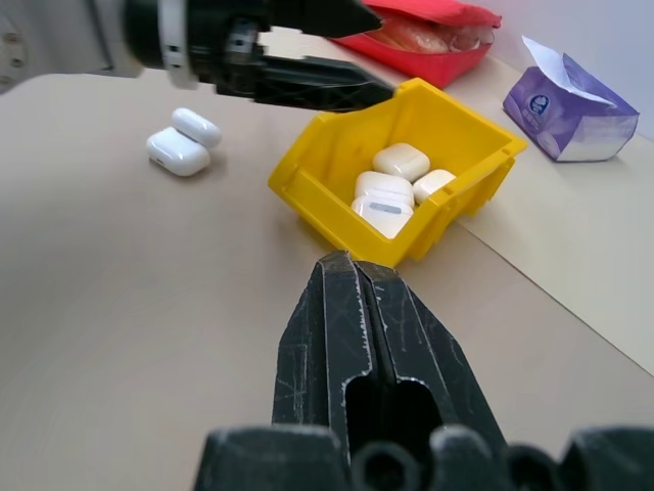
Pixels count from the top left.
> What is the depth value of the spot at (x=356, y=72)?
about 22.5 cm
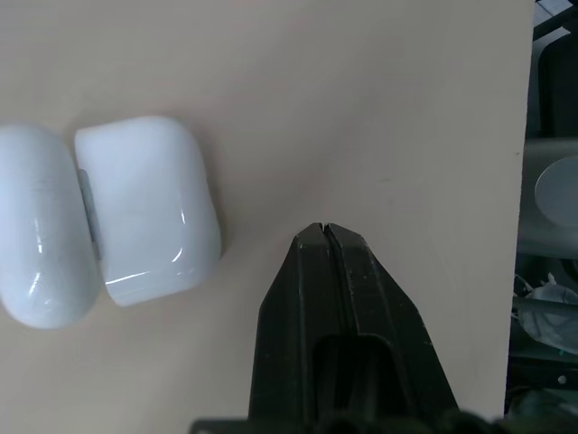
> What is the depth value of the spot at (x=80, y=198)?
about 8.1 cm
